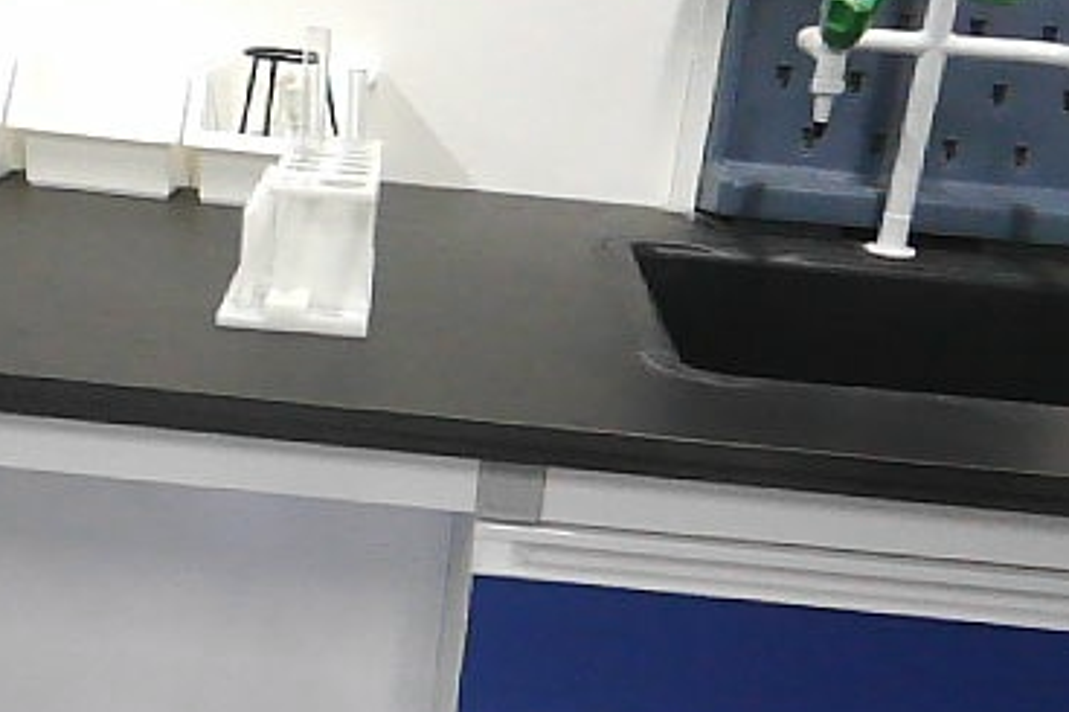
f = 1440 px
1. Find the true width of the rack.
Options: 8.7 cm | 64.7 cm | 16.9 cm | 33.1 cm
8.7 cm
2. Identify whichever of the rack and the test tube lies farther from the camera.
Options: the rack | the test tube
the test tube
